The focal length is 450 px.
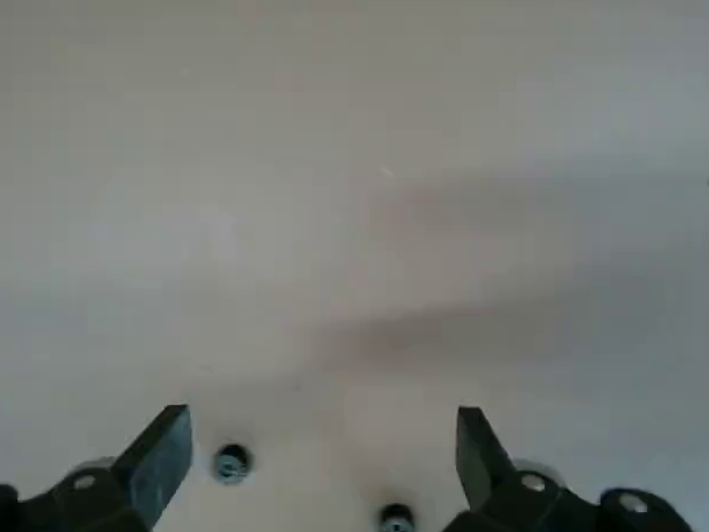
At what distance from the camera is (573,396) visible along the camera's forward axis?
0.259m

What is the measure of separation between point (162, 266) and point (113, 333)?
2.09 inches

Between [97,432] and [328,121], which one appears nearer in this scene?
[328,121]

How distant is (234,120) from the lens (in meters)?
0.257

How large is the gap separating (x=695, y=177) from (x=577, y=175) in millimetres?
62

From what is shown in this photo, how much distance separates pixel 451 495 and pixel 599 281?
152 mm

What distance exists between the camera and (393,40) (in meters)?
0.247

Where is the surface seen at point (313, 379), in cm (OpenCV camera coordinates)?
(-2.5, 6.8, 26.9)

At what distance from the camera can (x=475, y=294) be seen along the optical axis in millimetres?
257

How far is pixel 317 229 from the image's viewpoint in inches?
10.23

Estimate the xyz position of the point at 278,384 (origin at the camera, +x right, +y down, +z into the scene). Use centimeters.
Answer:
(-4.6, 7.1, 27.1)

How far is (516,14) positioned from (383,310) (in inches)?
6.94

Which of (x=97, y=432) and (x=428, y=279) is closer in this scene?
(x=428, y=279)

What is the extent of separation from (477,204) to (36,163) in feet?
0.857

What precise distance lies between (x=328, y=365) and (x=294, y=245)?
0.241ft

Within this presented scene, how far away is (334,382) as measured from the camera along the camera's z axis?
0.268m

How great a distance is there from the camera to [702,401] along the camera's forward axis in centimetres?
25.5

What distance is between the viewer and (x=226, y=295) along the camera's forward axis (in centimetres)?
26.7

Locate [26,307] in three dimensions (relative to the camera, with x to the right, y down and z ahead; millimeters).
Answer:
(-204, 26, 277)

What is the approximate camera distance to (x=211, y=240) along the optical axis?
265mm

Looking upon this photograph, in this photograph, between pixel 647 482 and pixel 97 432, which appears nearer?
pixel 647 482
